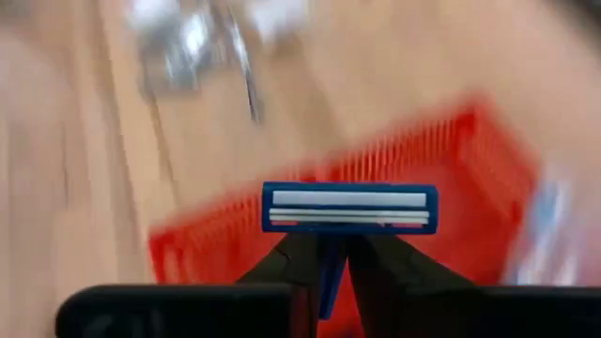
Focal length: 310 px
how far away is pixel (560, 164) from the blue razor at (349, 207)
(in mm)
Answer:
310 mm
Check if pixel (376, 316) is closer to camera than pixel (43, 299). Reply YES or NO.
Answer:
YES
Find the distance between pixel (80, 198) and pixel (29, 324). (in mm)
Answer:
124 mm
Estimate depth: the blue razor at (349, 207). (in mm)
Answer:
77 mm
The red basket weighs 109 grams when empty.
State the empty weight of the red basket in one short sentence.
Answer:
The red basket weighs 109 grams when empty.
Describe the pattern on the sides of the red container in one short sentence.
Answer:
Its sides have a row of narrow vertical slats or slots.
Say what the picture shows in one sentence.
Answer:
A black gripper holds a blue razor above a blurry red basket on a light wooden surface, with some other blurry items nearby.
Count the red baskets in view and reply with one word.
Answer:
One
